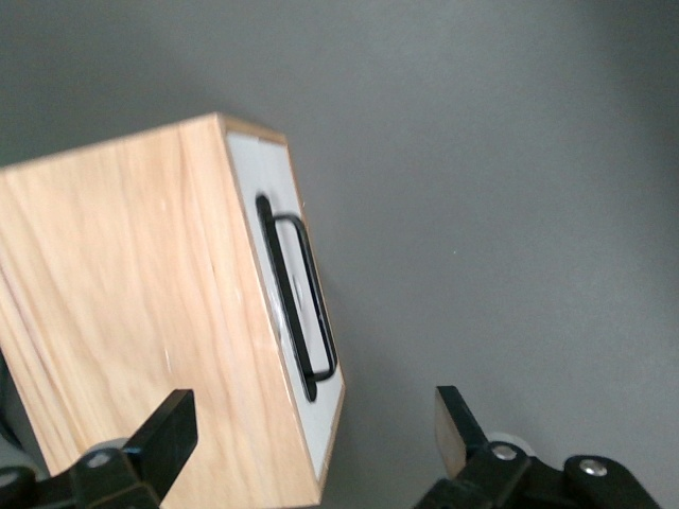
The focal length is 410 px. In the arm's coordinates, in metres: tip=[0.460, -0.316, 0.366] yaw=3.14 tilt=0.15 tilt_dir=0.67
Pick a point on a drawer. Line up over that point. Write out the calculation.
Drawer: pixel (142, 292)
Going straight down, the gripper lands at: (369, 254)
Gap right in the image ≈ -0.179 m
Gap up in the image ≈ 0.005 m (measured in the arm's xy plane; from this camera angle, the point appears below the landing spot)
Image right, in the arm's axes = (cos(yaw), sin(yaw)) = (cos(3.14), sin(3.14)) = (-1.000, 0.002)
Image up, in the arm's axes = (-sin(yaw), cos(yaw)) = (-0.002, -1.000)
Move = gap right × image right + gap up × image up = -0.179 × (-1.000, 0.002) + 0.005 × (-0.002, -1.000) = (0.179, -0.005) m
New position = tip + move = (0.460, -0.316) + (0.179, -0.005) = (0.639, -0.321) m
Length of the move = √(0.179² + (-0.005)²) = 0.179 m
Lined up before moving (within 0.02 m)? 0.179 ≥ 0.02, so no
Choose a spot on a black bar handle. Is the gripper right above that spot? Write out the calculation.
Black bar handle: pixel (267, 220)
Going straight down, the gripper lands at: (369, 254)
Gap right in the image ≈ -0.080 m
Gap up in the image ≈ 0.060 m
Image right, in the arm's axes = (cos(yaw), sin(yaw)) = (cos(3.14), sin(3.14)) = (-1.000, 0.002)
Image up, in the arm's axes = (-sin(yaw), cos(yaw)) = (-0.002, -1.000)
Move = gap right × image right + gap up × image up = -0.080 × (-1.000, 0.002) + 0.060 × (-0.002, -1.000) = (0.080, -0.060) m
New position = tip + move = (0.460, -0.316) + (0.080, -0.060) = (0.540, -0.376) m
Length of the move = √(0.080² + (-0.060)²) = 0.100 m
Lined up (within 0.02 m)? 0.100 ≥ 0.02, so no
